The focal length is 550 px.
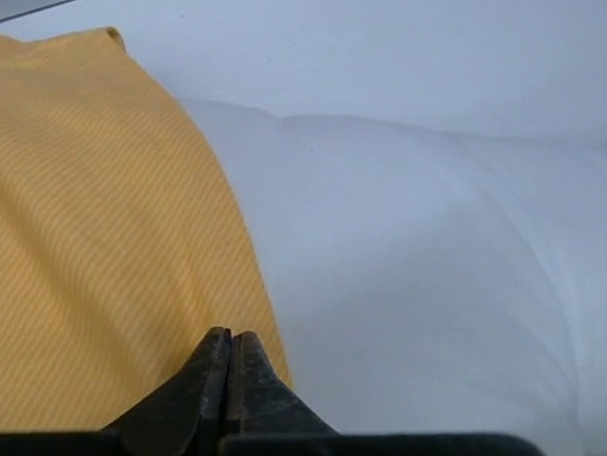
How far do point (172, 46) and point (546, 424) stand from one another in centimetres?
32.1

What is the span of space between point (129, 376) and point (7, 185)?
7.3 centimetres

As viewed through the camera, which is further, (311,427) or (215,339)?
(215,339)

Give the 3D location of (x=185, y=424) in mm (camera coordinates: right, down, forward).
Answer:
(-18, 29, 78)

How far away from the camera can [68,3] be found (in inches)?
14.72

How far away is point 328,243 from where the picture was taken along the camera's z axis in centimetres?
22.3

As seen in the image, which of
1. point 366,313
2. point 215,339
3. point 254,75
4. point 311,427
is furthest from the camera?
point 254,75

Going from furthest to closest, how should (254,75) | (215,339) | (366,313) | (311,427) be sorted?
(254,75), (366,313), (215,339), (311,427)

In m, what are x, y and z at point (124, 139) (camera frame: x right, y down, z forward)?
(-0.061, -0.030, 0.182)

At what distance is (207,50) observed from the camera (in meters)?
0.386

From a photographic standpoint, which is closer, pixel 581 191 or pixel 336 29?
pixel 581 191

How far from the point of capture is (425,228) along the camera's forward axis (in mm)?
236

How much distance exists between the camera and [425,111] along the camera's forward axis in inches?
15.95

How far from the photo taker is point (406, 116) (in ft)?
1.317

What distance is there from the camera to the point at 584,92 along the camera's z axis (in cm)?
43.7

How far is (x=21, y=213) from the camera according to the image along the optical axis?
163mm

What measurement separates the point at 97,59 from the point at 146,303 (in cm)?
13.2

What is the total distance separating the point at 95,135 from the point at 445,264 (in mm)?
146

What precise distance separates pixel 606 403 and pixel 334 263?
14.0 cm

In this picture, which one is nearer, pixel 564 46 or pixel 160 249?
pixel 160 249

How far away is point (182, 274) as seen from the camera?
0.158 metres

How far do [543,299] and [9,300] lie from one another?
20.8cm

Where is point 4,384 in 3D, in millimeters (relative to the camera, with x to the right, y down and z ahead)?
(-87, 45, 147)
